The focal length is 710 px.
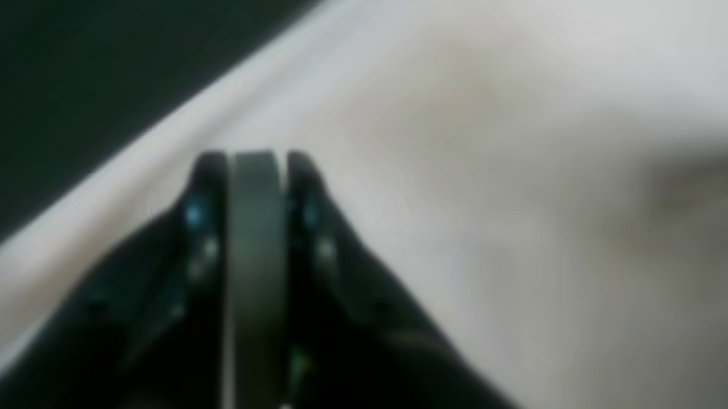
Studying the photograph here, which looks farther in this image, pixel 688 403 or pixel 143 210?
pixel 688 403

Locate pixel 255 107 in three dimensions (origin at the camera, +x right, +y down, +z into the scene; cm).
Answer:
(-2.6, -2.3, 16.9)

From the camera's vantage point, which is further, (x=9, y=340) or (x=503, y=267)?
(x=503, y=267)

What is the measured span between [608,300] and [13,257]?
154 mm

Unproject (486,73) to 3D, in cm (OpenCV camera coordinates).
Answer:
(3.2, -3.5, 20.0)

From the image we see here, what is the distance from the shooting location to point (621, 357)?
0.667 feet

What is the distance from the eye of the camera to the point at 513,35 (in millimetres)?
207

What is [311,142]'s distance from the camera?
0.570ft

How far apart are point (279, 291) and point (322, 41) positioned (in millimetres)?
100

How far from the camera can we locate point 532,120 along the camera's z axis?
0.203 meters

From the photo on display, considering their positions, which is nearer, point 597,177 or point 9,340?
point 9,340

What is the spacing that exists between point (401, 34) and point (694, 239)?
10.4 centimetres

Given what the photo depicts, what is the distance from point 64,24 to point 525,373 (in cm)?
14.3

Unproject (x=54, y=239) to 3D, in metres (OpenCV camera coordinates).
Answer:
(-0.068, 0.007, 0.146)

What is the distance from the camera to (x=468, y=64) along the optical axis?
0.198 meters

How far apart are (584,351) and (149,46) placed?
0.137 meters

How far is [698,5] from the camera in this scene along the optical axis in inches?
9.41

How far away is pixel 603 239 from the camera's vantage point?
0.207 m

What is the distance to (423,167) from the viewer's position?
0.612 feet

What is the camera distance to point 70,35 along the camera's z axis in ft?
0.512

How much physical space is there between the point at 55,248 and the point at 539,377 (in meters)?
0.125
